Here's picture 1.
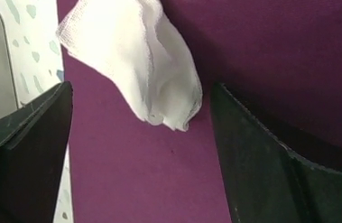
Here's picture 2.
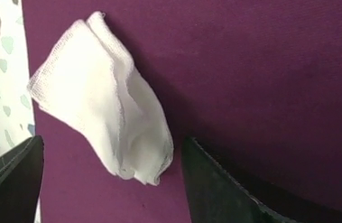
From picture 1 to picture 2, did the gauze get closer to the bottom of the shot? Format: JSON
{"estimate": "yes"}
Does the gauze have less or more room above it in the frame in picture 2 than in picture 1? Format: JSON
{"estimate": "more"}
